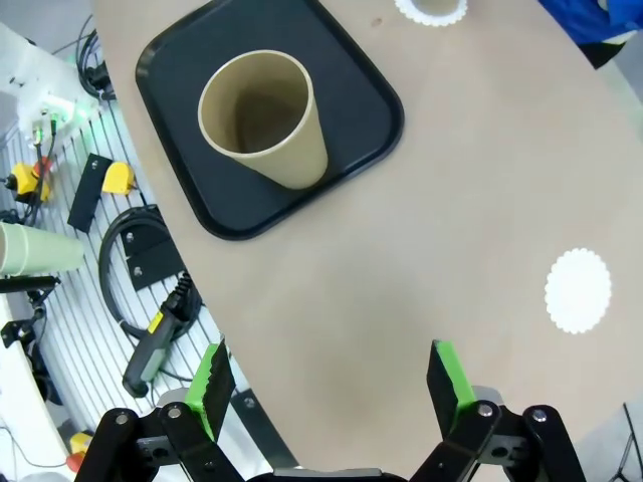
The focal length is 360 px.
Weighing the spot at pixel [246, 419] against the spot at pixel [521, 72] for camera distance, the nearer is the spot at pixel [521, 72].
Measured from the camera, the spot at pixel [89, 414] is 23.6 inches away.
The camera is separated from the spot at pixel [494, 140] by 14.5 inches.
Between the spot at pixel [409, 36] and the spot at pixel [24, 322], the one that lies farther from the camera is the spot at pixel [24, 322].
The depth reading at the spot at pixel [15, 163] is 25.6 inches.
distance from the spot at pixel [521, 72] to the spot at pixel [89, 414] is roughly 37.3 inches
